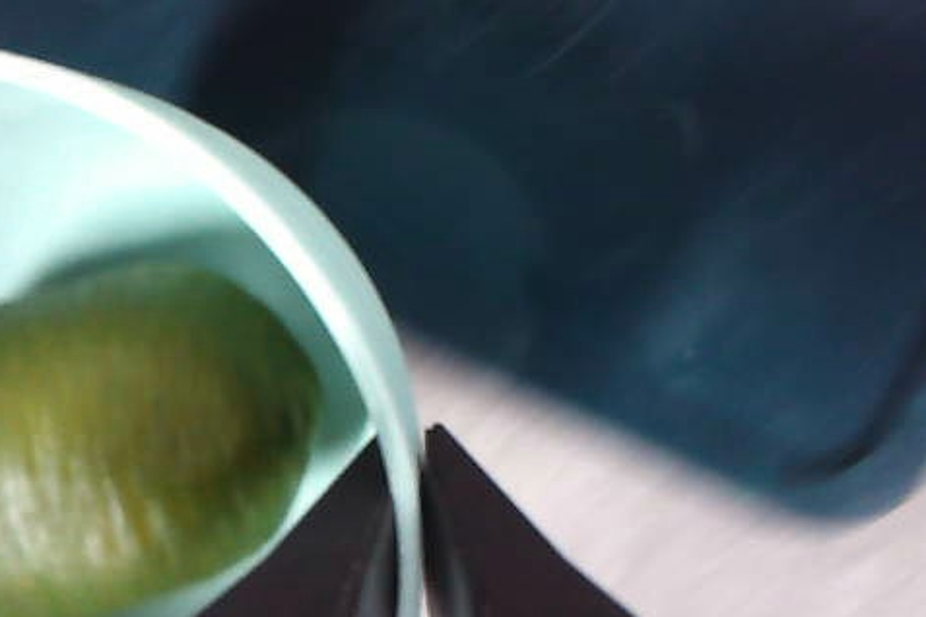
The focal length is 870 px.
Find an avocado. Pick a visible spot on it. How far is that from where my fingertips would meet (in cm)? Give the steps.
Where the fingertips would meet: pixel (414, 455), depth ≈ 12.3 cm
Avocado: pixel (72, 449), depth ≈ 11.0 cm
Forward = object depth - fingertip depth = 11.0 - 12.3 = -1.3 cm
Right of the fingertips ≈ -4.3 cm
Down from the fingertips ≈ -0.4 cm
Straight-line distance = √(forward² + right² + down²) = √((-1.3)² + (-4.3)² + (-0.4)²) = 4.5 cm
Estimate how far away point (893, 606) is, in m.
0.191
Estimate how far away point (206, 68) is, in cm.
20.6
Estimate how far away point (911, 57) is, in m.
0.174
